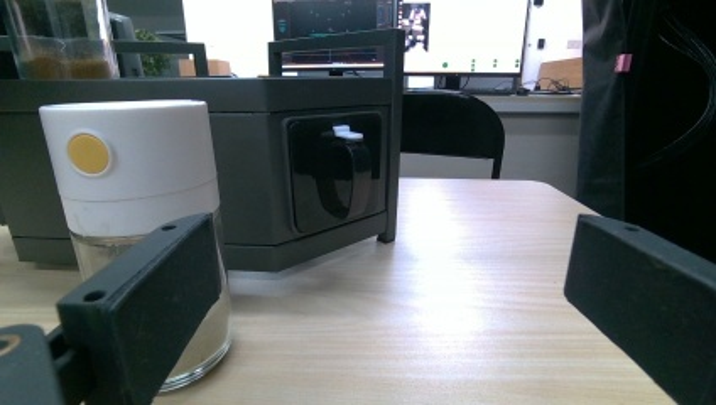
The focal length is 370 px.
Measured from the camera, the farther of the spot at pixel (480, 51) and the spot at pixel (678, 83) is the spot at pixel (480, 51).
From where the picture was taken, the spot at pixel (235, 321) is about 18.4 cm away.
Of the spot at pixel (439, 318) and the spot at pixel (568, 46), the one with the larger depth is the spot at pixel (568, 46).
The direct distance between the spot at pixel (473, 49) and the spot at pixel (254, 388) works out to 187.8 cm.
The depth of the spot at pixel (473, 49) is 173.5 cm.
